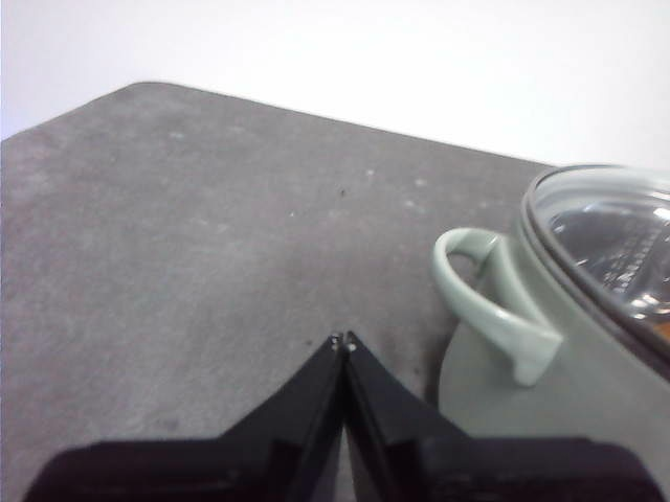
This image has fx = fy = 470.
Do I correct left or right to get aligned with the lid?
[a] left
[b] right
[b]
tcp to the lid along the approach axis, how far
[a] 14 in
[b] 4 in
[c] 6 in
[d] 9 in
[c]
